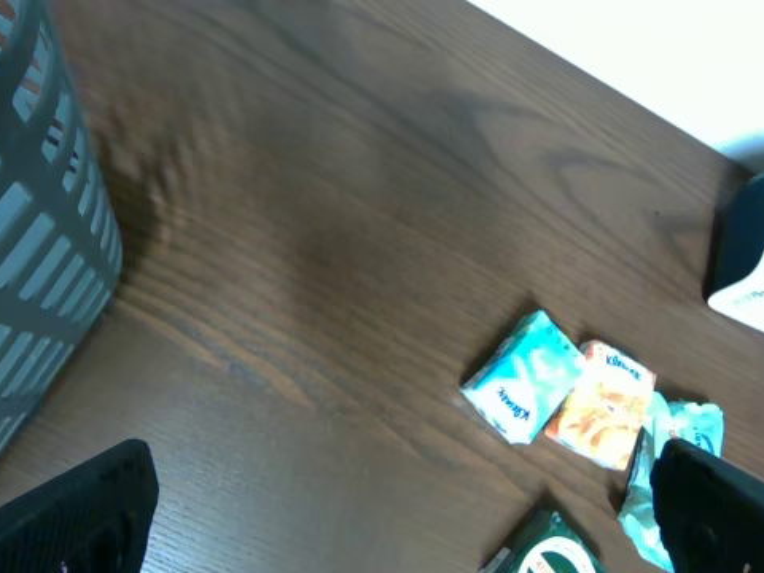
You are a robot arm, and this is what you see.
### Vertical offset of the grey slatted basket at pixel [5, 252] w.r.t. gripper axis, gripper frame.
up: 0.010 m

